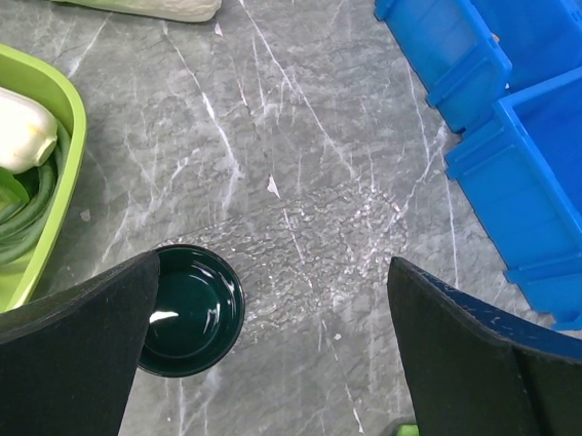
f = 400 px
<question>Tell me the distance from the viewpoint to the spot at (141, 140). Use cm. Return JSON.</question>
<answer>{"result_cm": 39.0}</answer>
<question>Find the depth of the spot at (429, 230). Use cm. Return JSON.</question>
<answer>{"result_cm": 45.1}</answer>
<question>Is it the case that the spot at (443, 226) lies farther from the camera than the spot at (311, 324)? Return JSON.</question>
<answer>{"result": true}</answer>
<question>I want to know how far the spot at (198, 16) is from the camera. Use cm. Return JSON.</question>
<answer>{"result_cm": 42.4}</answer>
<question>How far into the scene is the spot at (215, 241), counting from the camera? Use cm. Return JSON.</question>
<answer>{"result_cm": 38.1}</answer>
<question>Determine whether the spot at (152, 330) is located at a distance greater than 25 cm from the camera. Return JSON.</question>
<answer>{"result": true}</answer>
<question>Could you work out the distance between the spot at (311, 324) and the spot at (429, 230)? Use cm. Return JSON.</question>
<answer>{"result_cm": 17.5}</answer>
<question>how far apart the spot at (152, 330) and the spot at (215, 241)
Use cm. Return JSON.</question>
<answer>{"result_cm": 9.6}</answer>
